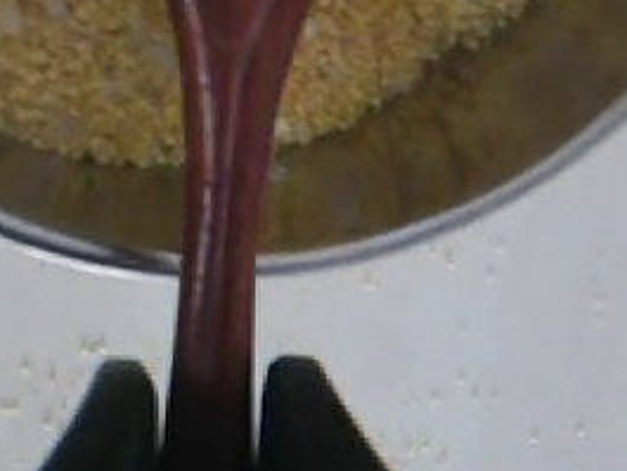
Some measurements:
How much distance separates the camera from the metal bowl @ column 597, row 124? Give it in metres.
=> Close to 0.148 metres.
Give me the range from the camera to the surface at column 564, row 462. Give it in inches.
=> 10.8 inches, roughly.
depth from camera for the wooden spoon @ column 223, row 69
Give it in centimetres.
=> I'd say 10.8 centimetres.
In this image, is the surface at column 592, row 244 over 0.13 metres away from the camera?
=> yes
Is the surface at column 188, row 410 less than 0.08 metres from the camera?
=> no
